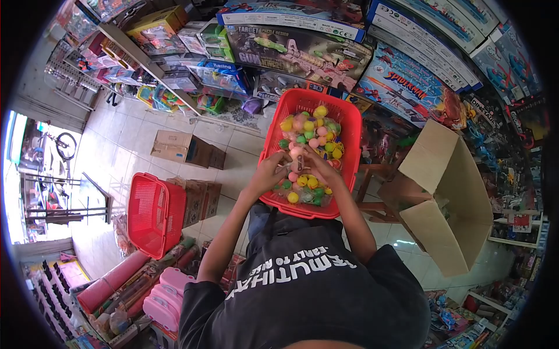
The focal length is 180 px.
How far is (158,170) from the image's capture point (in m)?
1.502

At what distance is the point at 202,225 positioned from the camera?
1.472m

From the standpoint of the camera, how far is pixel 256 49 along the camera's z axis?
488 mm

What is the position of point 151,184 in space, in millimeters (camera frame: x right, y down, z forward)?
(-745, 54, 839)

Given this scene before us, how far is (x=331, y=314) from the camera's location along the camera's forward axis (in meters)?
0.156

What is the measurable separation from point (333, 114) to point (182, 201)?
2.795 feet

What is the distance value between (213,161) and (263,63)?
86.5 cm

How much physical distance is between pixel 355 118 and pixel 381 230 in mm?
1169

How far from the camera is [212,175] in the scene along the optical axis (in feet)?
4.781

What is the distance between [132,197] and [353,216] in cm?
101.6

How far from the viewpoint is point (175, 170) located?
1.492 metres

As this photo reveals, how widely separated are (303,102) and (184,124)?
122.3 centimetres

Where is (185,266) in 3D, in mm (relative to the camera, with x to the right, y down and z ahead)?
(-643, 615, 972)

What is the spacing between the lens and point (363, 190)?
1083 millimetres

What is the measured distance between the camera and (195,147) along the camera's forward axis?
944 millimetres

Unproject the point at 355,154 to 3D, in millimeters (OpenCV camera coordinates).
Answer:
(239, -67, 532)

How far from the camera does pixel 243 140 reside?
148.0cm

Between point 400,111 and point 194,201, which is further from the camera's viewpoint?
point 194,201

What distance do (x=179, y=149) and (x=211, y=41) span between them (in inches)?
24.41

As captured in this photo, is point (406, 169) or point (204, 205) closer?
point (406, 169)

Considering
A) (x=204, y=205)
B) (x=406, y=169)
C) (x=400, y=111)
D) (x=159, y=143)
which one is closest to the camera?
(x=406, y=169)

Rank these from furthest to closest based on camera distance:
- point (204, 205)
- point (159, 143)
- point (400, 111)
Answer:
point (204, 205) → point (159, 143) → point (400, 111)

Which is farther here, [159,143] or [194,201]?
[194,201]
